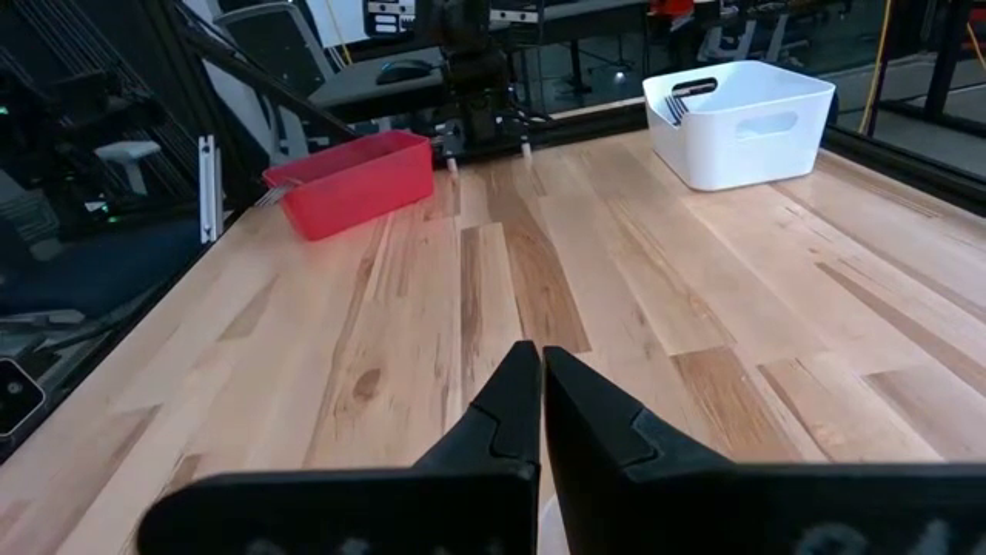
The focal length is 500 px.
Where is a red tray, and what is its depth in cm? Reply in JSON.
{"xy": [364, 178], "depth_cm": 57.3}
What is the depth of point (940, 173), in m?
0.417
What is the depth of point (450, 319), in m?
0.392
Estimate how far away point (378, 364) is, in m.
0.359
